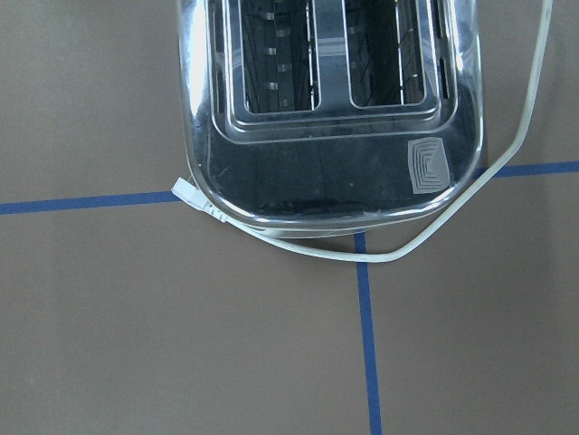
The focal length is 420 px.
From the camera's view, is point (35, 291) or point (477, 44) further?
point (35, 291)

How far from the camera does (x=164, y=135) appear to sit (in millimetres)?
394

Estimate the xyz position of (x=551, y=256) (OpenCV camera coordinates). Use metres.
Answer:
(0.241, 0.035, 0.385)

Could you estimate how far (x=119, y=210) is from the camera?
0.39 m

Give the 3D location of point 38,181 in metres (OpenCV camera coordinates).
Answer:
(-0.234, -0.035, 0.390)

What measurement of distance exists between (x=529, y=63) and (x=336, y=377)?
0.35 metres

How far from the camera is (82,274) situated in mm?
384

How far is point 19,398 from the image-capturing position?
1.230ft

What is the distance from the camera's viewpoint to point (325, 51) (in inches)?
8.36

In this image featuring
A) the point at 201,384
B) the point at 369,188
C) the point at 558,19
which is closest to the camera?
the point at 369,188

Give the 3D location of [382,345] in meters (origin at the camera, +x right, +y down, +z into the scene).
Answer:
(0.084, 0.114, 0.379)

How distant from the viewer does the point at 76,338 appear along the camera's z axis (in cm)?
37.9

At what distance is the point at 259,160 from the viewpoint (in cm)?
20.6

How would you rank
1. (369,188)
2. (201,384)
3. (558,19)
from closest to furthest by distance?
(369,188) → (201,384) → (558,19)

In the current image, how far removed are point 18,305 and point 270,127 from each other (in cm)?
31.8

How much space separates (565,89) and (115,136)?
0.43 metres

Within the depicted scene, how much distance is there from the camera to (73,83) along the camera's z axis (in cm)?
39.7

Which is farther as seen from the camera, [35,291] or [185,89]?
[35,291]

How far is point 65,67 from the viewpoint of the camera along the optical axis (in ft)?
1.31

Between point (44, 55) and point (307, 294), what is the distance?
1.103 feet

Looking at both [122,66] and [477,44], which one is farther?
[122,66]

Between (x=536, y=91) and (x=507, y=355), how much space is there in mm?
248

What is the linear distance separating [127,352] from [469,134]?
0.33 m
